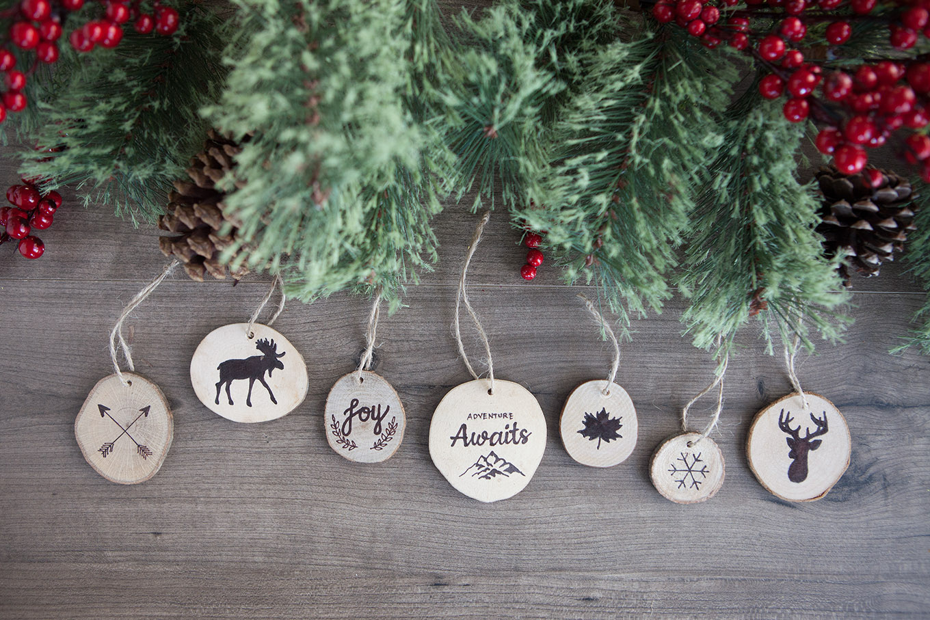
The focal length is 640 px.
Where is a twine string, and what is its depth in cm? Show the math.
Location: (470, 310)
Edges: (481, 219), (490, 393)
Apparent size = sqrt((490 - 481)^2 + (393 - 219)^2) = 174 px
True size ≈ 10.4 cm
Depth = focal length * true size / apparent size = 640 * 10.4 / 174 = 38.3 cm
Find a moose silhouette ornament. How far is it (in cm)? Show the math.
Location: (245, 369)
Edges: (191, 359), (306, 386)
Apparent size = sqrt((306 - 191)^2 + (386 - 359)^2) = 118 px
True size ≈ 7.0 cm
Depth = focal length * true size / apparent size = 640 * 7.0 / 118 = 38.0 cm
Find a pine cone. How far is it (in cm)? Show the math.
Location: (201, 213)
Edges: (193, 278), (212, 131)
Apparent size = sqrt((212 - 193)^2 + (278 - 131)^2) = 148 px
True size ≈ 7.4 cm
Depth = focal length * true size / apparent size = 640 * 7.4 / 148 = 32.0 cm
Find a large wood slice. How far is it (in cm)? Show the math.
Location: (124, 428)
Edges: (123, 372), (126, 483)
Apparent size = sqrt((126 - 123)^2 + (483 - 372)^2) = 111 px
True size ≈ 6.5 cm
Depth = focal length * true size / apparent size = 640 * 6.5 / 111 = 37.5 cm
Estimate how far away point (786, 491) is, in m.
0.392
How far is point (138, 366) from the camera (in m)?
0.381
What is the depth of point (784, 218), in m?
0.305
